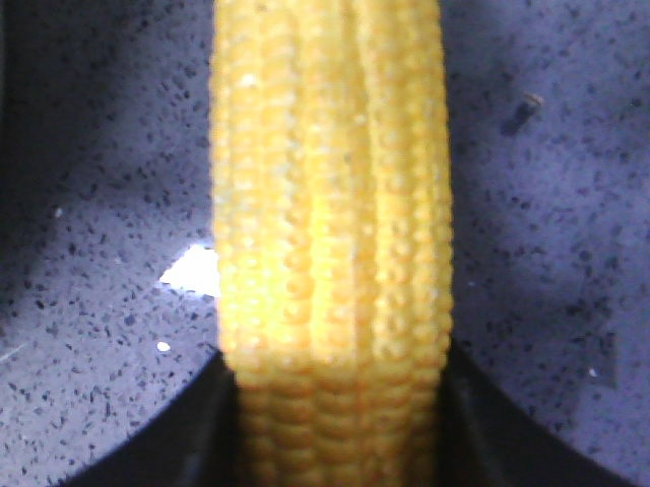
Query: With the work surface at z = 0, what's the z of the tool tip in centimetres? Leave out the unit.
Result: 1.8
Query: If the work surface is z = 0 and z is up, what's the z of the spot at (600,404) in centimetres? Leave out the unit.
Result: 0.0
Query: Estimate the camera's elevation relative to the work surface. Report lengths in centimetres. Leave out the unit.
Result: 13.1
